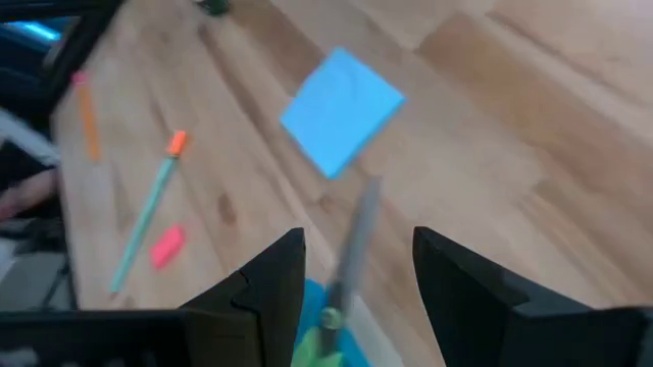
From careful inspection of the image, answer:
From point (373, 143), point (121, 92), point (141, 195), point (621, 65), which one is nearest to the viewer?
point (621, 65)

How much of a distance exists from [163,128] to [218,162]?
0.373 ft

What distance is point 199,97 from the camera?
347mm

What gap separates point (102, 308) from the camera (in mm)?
363

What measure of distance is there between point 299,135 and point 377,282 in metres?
0.124

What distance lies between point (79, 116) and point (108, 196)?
19.3cm

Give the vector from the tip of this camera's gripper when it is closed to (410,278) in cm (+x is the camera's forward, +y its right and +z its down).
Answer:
(8.6, 3.5, 3.6)

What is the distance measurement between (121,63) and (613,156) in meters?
0.555

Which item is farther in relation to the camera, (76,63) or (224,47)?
(76,63)

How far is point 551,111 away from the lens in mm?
175

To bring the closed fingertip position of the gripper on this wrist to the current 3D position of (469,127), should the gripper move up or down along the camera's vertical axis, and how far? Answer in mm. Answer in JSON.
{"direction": "up", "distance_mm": 52}

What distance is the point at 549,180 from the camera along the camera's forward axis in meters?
0.169

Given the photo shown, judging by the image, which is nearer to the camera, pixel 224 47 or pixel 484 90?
pixel 484 90

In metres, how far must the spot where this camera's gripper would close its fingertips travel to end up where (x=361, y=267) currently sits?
0.108

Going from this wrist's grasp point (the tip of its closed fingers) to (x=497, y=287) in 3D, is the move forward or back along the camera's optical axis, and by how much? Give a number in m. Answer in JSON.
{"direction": "back", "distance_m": 0.044}

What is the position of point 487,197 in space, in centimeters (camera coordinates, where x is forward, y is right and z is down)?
(18.3, 8.5, 0.6)

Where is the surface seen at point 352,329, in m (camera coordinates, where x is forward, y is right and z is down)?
(0.207, 0.012, 0.090)

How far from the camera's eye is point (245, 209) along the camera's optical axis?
27.6cm

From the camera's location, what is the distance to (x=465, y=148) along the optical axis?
19.4cm

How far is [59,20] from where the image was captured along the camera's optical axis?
0.612m

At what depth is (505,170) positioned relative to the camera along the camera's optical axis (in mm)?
180

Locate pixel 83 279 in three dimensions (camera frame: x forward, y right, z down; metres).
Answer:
(0.399, -0.303, 0.115)

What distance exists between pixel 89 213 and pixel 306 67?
357mm

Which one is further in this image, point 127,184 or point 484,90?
point 127,184

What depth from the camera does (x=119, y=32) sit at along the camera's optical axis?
491mm

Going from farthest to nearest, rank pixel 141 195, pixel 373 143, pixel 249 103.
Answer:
pixel 141 195, pixel 249 103, pixel 373 143
